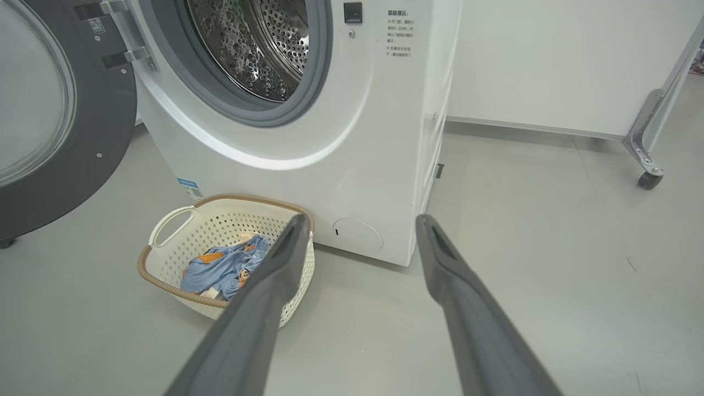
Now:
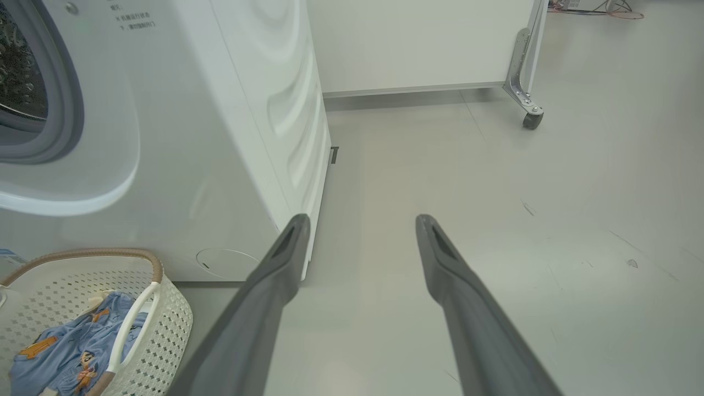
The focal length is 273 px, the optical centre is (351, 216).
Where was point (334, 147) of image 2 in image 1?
[440, 164]
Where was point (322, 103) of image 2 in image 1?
[444, 124]
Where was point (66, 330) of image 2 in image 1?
[228, 251]
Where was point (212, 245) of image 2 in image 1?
[352, 216]
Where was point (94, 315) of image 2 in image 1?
[246, 247]
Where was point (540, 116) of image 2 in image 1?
[659, 178]
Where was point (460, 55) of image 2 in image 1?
[584, 104]
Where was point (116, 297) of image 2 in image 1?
[259, 239]
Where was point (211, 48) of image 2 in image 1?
[431, 76]
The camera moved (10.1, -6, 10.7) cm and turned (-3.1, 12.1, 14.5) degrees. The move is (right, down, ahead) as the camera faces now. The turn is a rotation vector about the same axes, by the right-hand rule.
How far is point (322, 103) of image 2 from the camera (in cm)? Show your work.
In image 1: (444, 124)
Lens distortion: small
Corrected for the turn = (444, 124) rotated by (3.1, -12.1, -14.5) degrees = (358, 98)
Disparity in x = 358 - 322 = 36 px
Pixels from centre = 358 - 351 = 7 px
Depth = (focal length × move right - pixels from centre × move ahead) / disparity = (273 × 10.1 - 7 × 10.7) / 36 = (2757.3 - 74.9) / 36 = 2682.4 / 36 = 74.5 cm
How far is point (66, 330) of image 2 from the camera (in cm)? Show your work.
In image 1: (228, 251)
Lens distortion: too large to triangulate
Depth by eye ≈ 40.6 cm
